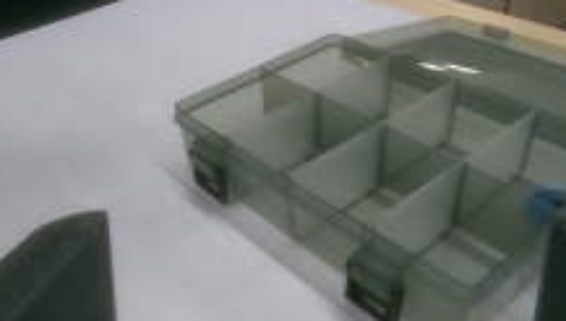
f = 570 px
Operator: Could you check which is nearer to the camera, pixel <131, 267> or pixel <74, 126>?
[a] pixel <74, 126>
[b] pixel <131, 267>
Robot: [b]
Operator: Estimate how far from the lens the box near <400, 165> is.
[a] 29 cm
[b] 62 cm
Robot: [a]
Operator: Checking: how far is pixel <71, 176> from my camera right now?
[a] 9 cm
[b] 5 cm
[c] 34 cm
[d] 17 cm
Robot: [c]
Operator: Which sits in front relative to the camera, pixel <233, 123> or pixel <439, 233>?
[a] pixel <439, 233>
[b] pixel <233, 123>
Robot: [a]
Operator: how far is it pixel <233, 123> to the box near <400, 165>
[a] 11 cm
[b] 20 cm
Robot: [a]
